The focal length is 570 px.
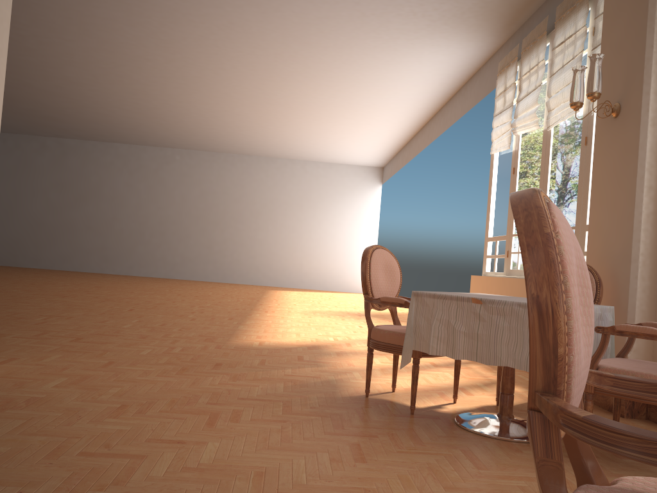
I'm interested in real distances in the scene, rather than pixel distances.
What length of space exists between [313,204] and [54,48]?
9.46 metres

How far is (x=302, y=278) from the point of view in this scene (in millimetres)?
17698

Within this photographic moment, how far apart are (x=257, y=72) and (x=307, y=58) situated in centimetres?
127

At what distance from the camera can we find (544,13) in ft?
21.4

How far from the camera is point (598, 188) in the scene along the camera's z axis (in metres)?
3.92

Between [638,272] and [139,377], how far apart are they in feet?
10.2

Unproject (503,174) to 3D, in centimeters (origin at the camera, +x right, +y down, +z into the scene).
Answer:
(221, -100, 716)

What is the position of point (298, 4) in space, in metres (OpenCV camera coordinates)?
(-0.38, -3.11, 7.11)

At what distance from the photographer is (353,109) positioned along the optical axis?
38.2 ft

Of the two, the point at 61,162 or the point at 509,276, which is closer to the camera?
the point at 509,276

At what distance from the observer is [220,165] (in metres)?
17.6

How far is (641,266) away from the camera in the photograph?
11.3 feet

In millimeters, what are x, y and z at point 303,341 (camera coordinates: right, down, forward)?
(-246, 880, 5669)

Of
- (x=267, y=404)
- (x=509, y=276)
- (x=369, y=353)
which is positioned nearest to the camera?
(x=267, y=404)

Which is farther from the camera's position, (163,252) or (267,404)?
(163,252)

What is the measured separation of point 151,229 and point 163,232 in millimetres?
356

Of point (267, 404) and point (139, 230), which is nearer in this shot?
point (267, 404)

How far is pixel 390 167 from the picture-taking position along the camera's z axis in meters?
16.6

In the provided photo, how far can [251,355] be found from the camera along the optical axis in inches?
181

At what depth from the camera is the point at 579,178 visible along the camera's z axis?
17.1 feet

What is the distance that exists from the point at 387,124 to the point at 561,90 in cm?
715

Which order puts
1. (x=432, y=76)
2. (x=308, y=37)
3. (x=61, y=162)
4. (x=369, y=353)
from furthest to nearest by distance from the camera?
(x=61, y=162)
(x=432, y=76)
(x=308, y=37)
(x=369, y=353)

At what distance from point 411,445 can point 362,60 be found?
737 cm
